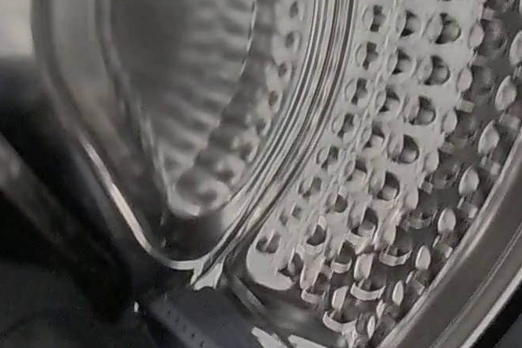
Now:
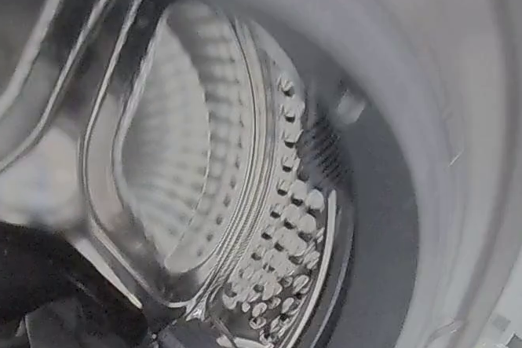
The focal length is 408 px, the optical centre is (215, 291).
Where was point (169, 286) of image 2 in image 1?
[171, 232]
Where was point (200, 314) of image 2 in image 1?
[216, 282]
